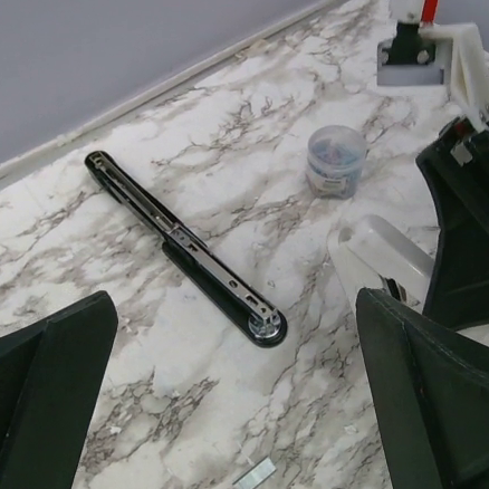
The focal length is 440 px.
- Are my finger tips less than 16 cm off from the marble located at (199, 403)? Write 1 for yes and 0 for no.
= 0
